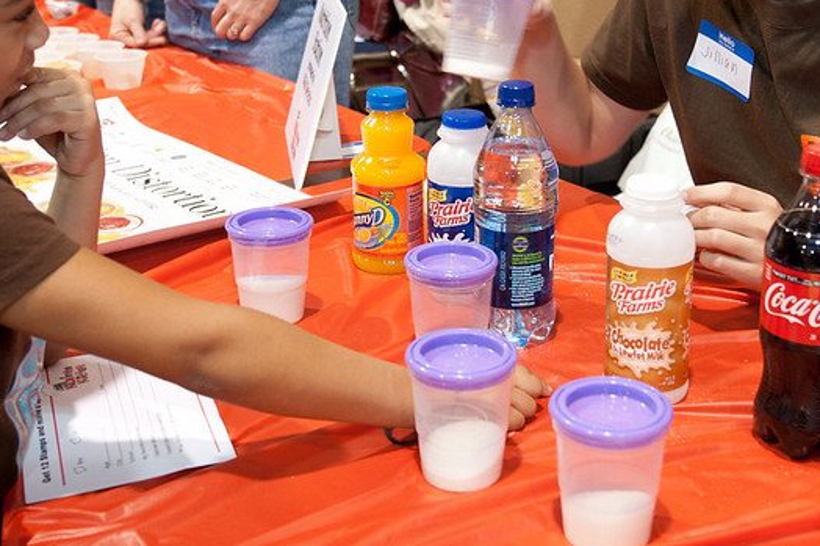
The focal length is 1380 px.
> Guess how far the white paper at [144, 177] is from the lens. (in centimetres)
Roughly 151.9 cm from the viewpoint.
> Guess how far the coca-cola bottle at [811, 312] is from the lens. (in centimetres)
Roughly 91.7 cm from the viewpoint.
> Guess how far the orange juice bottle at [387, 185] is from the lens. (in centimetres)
Roughly 126.4 cm from the viewpoint.
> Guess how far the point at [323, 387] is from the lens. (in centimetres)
Roughly 95.4 cm from the viewpoint.
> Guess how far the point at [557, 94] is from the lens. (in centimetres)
Roughly 146.0 cm from the viewpoint.
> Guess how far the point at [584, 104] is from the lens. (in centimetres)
Roughly 150.4 cm from the viewpoint.
